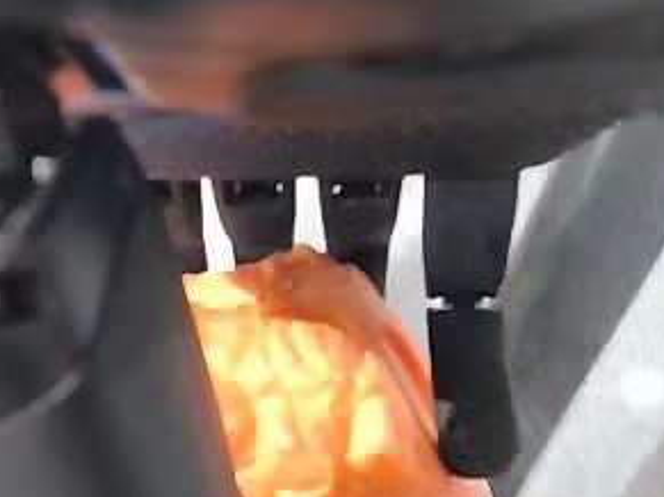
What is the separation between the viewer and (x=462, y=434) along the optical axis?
0.130m

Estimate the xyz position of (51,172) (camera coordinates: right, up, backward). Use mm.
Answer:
(-20, 5, -50)

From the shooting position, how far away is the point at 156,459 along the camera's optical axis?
0.057m

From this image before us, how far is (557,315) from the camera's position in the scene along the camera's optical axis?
1.099 ft

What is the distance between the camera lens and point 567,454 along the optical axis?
12.81 inches

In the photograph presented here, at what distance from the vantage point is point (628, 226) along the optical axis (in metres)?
0.314

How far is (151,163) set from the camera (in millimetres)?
99

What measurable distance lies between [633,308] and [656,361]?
2.5cm

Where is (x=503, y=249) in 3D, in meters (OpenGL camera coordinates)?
(0.034, -0.001, -0.142)

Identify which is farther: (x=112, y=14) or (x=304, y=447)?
(x=304, y=447)

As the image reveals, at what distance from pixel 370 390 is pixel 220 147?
5.9 cm

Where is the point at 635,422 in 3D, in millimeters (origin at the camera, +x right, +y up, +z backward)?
(132, -77, -304)

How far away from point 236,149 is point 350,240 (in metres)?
0.064

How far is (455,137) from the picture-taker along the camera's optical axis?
0.289 ft

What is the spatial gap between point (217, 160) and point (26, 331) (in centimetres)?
5.4

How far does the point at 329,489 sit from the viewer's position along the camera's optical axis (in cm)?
12.1

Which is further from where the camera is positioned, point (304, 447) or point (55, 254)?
point (304, 447)

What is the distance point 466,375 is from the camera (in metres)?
0.135

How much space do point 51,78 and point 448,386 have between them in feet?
0.330
